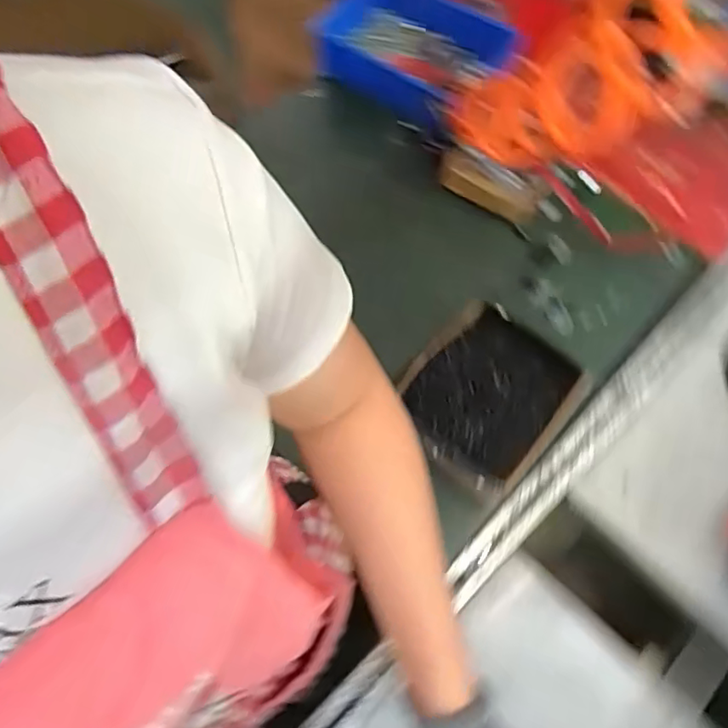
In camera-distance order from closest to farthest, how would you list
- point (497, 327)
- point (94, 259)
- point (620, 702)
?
point (94, 259)
point (620, 702)
point (497, 327)

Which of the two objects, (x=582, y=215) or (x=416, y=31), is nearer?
(x=582, y=215)

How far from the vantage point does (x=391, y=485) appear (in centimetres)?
39.7

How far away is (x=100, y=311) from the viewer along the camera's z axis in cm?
19.2

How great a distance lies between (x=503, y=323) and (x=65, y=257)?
634 mm

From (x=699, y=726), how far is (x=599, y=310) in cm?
50.6

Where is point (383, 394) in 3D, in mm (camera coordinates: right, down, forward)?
(13, 21, 407)

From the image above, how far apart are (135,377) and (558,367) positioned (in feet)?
2.03

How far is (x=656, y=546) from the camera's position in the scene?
27.27 inches

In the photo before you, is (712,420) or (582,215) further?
(582,215)

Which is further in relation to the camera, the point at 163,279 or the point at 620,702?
the point at 620,702

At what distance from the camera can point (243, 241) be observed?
221 millimetres

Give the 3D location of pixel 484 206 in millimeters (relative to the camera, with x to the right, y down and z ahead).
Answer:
(185, -243, 895)

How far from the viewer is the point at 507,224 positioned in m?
0.89

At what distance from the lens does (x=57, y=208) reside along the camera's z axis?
0.18m

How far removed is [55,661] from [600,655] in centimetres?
58.7

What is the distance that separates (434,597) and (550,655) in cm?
33.5

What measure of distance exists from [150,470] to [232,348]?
0.186ft

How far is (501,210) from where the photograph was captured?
89.1 centimetres

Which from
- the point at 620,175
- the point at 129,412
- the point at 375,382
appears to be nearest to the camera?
the point at 129,412

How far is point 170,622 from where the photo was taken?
25.8cm

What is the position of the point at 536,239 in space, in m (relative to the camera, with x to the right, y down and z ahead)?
(0.260, -0.188, 0.877)

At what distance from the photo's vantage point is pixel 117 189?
0.614 ft
